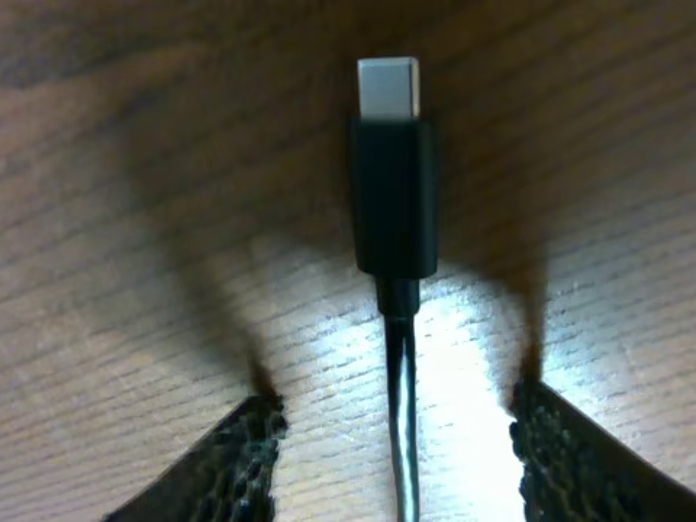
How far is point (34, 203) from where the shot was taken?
7.6 cm

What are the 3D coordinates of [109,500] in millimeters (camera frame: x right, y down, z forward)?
(-59, 60, 121)

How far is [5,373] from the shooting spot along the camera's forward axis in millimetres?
98

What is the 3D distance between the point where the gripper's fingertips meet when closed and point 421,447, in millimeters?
14

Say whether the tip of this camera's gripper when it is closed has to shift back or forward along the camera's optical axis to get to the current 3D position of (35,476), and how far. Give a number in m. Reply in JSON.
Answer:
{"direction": "forward", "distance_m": 0.022}

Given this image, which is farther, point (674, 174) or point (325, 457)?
point (325, 457)

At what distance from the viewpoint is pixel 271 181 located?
0.072 metres

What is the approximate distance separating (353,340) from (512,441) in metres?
0.044

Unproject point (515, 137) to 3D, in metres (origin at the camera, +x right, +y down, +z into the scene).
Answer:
(0.024, -0.018, 0.065)

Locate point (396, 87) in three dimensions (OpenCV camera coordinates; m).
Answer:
(0.007, -0.023, 0.062)

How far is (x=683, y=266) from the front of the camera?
7.4cm

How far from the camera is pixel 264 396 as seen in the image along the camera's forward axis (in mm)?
95

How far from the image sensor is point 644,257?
73 mm

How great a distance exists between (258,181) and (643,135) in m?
0.056

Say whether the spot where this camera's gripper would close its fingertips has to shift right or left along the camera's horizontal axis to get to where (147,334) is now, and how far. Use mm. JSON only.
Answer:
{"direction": "left", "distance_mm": 43}

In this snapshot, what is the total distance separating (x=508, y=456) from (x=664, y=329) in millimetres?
44

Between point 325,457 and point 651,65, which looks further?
point 325,457

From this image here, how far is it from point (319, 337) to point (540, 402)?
42mm

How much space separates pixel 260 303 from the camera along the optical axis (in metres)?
0.084

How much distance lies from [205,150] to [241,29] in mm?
18

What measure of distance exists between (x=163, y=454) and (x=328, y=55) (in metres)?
0.093

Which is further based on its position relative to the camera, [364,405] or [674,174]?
[364,405]

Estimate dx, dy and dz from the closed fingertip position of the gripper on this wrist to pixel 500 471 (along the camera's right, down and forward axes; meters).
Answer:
(0.029, 0.014, 0.011)

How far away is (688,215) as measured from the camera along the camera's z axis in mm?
69

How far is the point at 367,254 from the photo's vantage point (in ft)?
0.242
